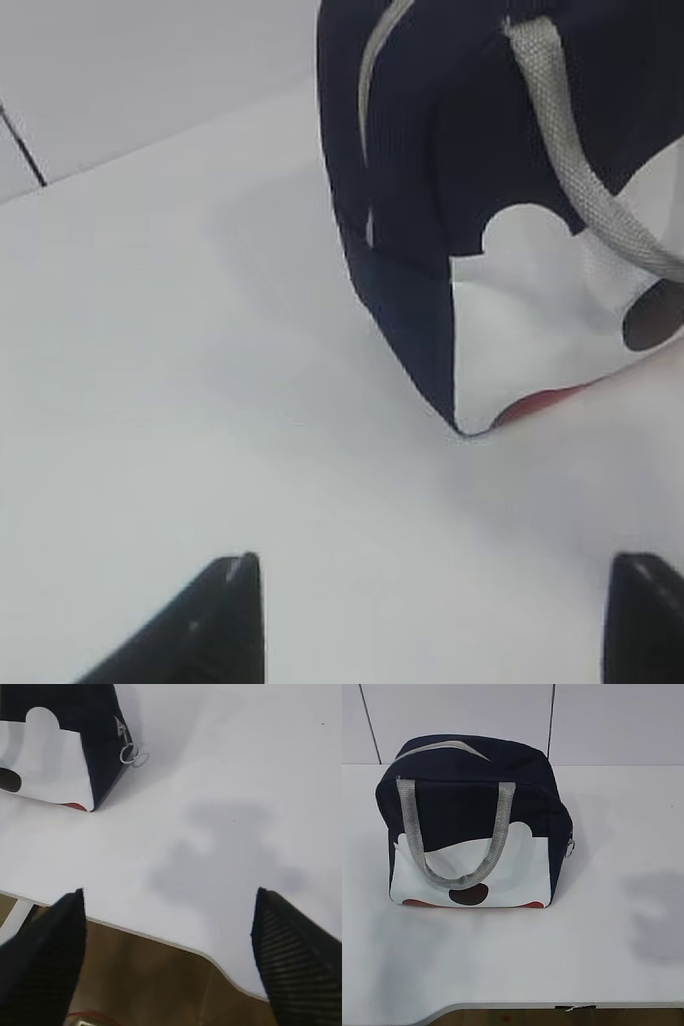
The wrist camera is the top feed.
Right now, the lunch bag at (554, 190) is 255 millimetres from the gripper tips.
